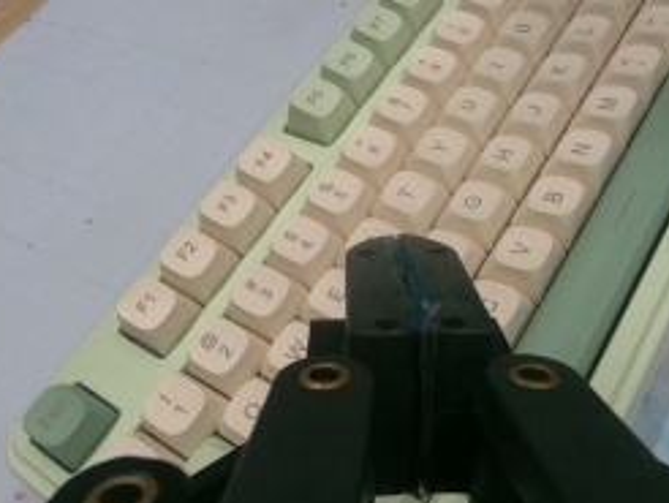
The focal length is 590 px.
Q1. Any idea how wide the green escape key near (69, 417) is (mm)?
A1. 19 mm

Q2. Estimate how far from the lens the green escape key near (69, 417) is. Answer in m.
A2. 0.153 m

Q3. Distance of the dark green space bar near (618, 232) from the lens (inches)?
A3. 5.9 in

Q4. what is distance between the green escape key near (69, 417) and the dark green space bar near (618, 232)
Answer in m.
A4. 0.150 m

